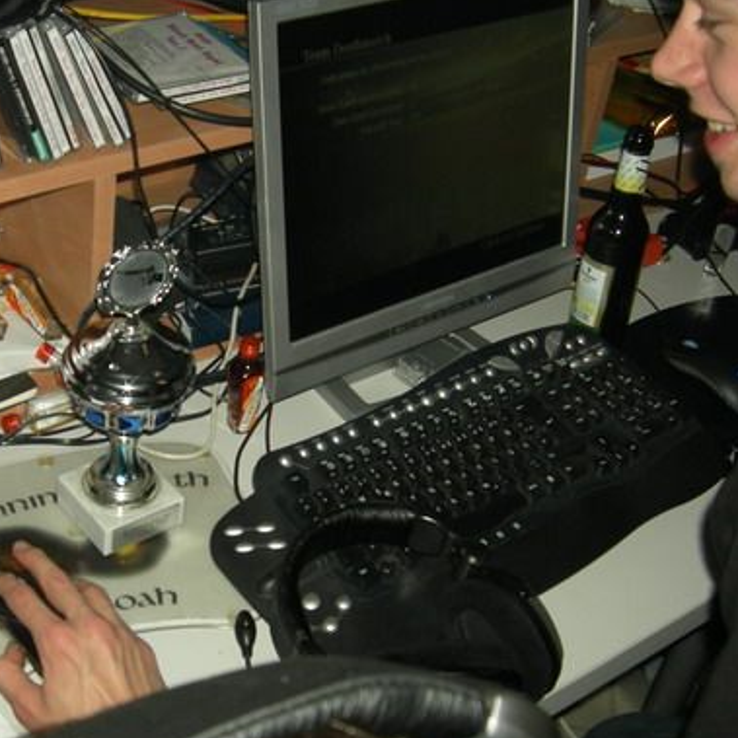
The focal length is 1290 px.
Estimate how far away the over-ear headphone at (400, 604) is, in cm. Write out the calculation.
Edge pixels: (272, 589), (560, 642)
Actual size parallel to the image plane ≈ 22.1 cm
Apparent size = √((560 − 272)² + (642 − 589)²) = 293 px
Depth = focal length × actual size ÷ apparent size = 1290 × 22.1 ÷ 293 = 97.3 cm
